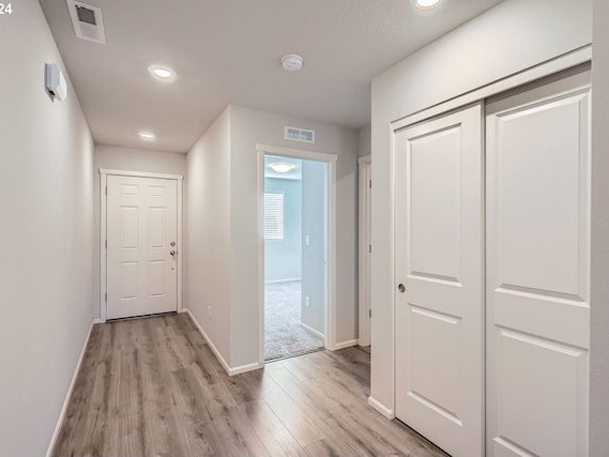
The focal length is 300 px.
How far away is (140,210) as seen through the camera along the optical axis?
4617 mm

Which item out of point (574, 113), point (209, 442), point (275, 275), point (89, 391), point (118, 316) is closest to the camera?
point (574, 113)

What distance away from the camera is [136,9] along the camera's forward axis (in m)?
1.58

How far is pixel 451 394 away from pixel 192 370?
227cm

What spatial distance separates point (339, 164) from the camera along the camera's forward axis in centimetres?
339

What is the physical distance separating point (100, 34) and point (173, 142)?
252 cm

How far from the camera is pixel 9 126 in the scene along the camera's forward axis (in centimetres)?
123

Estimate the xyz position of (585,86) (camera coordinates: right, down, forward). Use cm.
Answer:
(119, -60, 127)

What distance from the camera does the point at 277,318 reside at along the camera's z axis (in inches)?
177

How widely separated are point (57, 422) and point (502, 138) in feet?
10.5

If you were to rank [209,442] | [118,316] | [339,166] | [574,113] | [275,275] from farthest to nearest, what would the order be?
[275,275] > [118,316] > [339,166] > [209,442] > [574,113]

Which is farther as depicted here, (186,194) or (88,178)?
(186,194)

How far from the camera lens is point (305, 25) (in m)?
1.69

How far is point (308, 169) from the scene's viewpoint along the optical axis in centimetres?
395

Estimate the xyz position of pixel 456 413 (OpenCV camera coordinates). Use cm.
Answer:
(89, 108, 175)

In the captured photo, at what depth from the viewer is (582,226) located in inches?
50.3

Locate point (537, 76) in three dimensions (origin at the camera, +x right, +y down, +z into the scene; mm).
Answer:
(1083, -704, 1389)

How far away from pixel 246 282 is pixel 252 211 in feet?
2.24

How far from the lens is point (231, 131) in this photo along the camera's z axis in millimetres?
2821

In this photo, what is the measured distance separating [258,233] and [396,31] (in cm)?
196

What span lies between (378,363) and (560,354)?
3.89 feet

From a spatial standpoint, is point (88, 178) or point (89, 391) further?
point (88, 178)
